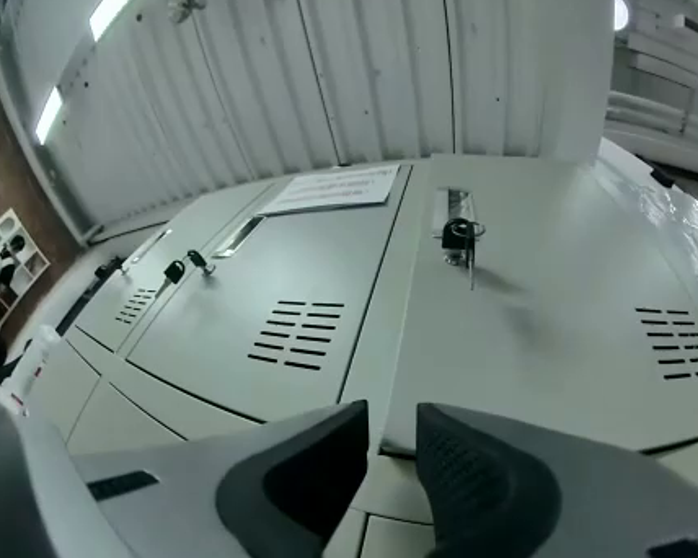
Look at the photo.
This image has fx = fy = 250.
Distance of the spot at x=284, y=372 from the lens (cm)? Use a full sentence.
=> Relative to the camera, the spot at x=284, y=372 sits at a depth of 17.4 cm.
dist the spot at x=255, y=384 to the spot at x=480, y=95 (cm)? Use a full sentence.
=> From the spot at x=255, y=384 to the spot at x=480, y=95 it is 158.1 cm.
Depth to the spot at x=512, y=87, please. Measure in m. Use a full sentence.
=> The spot at x=512, y=87 has a depth from the camera of 0.933 m.
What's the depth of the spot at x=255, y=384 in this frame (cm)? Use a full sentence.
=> Measured from the camera, the spot at x=255, y=384 is 17.3 cm away.
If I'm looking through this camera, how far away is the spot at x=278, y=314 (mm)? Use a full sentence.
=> The spot at x=278, y=314 appears at a camera distance of 220 mm.
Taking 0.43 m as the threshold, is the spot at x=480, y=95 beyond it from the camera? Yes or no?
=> yes
